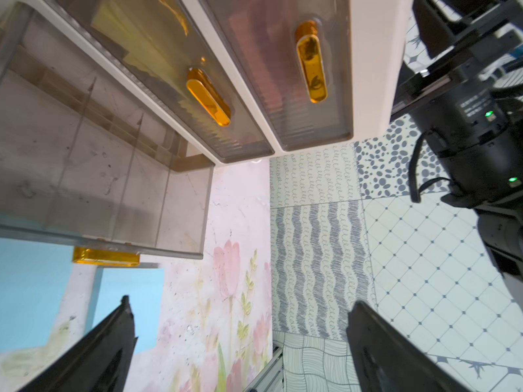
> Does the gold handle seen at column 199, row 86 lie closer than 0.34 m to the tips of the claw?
yes
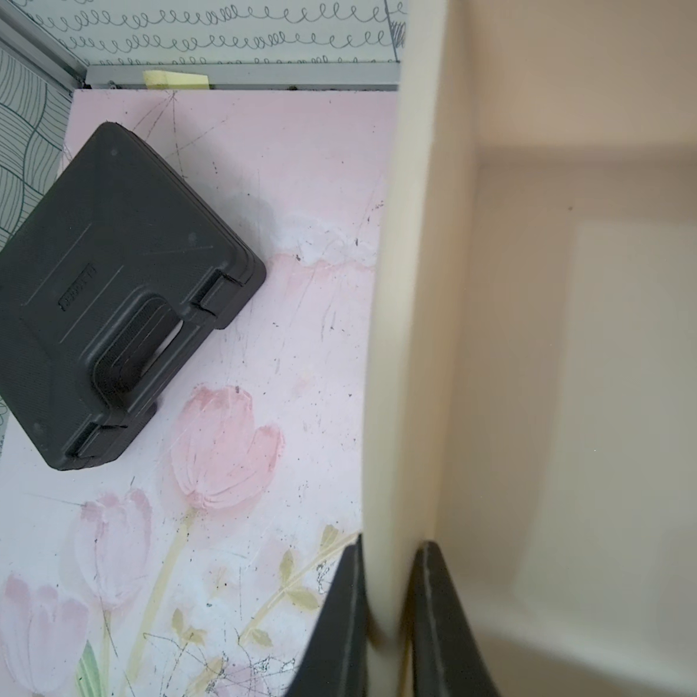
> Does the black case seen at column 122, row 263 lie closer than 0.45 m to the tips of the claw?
yes
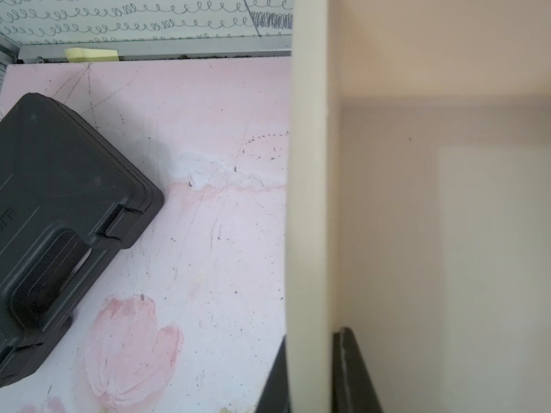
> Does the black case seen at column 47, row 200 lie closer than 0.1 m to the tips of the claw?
no
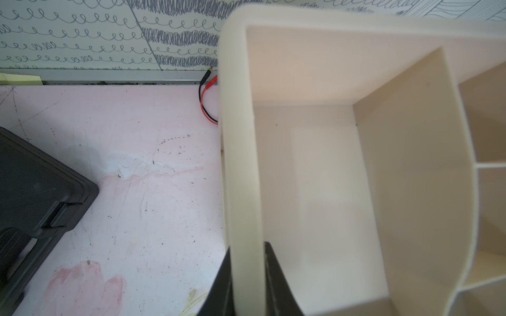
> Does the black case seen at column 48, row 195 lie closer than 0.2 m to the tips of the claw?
no
